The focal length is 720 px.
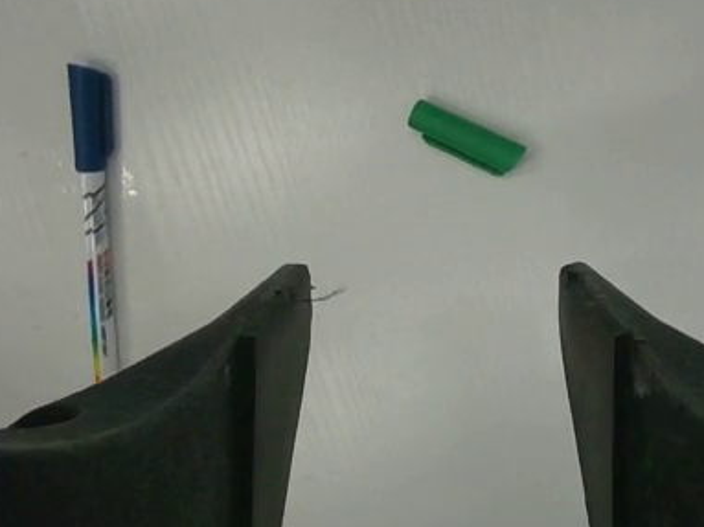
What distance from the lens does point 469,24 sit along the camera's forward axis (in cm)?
24.3

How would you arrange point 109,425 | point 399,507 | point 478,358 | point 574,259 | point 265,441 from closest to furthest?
point 109,425 < point 265,441 < point 574,259 < point 478,358 < point 399,507

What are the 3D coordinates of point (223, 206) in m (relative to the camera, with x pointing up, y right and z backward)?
(0.023, -0.050, -0.291)

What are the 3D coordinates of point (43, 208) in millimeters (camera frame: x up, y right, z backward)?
(24, -127, -315)

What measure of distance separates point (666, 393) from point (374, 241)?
0.661 ft

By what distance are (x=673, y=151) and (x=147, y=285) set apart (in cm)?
21.3

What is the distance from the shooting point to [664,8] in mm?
223

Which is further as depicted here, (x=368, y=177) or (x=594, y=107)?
(x=368, y=177)

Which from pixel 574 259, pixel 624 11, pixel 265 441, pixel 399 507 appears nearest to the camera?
pixel 265 441

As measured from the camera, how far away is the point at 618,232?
24.9 cm

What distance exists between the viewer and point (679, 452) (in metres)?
0.074

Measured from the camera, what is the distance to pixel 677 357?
0.090m

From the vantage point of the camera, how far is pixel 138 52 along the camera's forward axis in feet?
0.926

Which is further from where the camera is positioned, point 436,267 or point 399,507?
point 399,507

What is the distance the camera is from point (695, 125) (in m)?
0.231

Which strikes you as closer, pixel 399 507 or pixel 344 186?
pixel 344 186

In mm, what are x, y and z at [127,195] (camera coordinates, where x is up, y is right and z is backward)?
(28, -90, -302)

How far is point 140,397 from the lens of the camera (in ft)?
0.281

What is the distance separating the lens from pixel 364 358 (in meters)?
0.293

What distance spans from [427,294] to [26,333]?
18.1cm

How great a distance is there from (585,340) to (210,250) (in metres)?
0.202

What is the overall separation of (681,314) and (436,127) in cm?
11.1

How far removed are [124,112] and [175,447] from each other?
23.8 cm
